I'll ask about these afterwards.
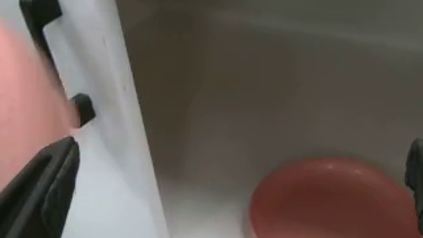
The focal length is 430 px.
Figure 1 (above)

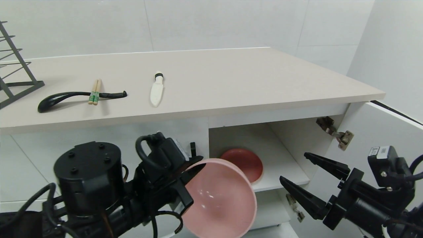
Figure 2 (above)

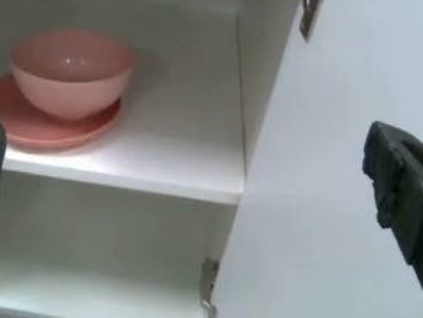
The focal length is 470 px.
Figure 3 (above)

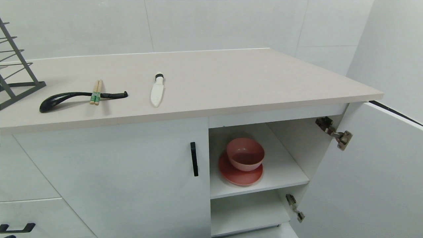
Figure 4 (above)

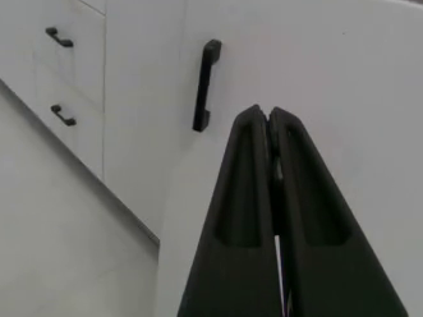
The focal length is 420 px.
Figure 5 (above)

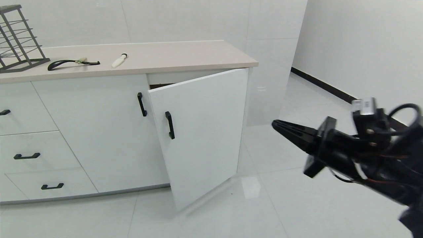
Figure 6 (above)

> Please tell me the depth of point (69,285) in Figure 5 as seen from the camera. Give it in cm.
About 95.9 centimetres
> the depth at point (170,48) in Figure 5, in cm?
About 77.1 centimetres
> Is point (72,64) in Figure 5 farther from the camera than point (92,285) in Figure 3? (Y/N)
Y
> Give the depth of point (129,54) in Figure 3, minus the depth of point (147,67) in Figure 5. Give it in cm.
-30.5 centimetres
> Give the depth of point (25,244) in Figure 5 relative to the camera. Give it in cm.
About 104.0 centimetres
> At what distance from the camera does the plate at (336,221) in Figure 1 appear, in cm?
About 41.1 centimetres
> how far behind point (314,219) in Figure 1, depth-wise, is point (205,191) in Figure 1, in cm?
About 6.9 centimetres
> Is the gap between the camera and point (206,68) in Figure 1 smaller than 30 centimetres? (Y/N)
N
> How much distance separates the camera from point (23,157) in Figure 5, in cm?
About 129.6 centimetres
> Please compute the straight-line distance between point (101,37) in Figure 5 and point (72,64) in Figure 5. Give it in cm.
About 20.8 centimetres
